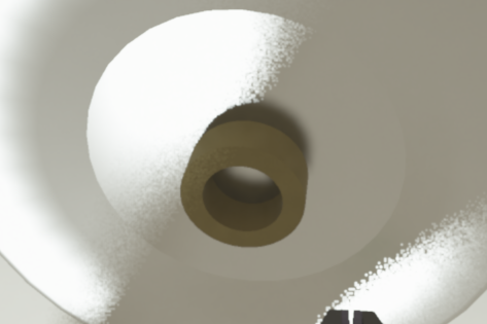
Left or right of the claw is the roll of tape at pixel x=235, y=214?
left
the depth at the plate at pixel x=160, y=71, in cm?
23.7
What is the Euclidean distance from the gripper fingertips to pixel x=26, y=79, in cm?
16.1
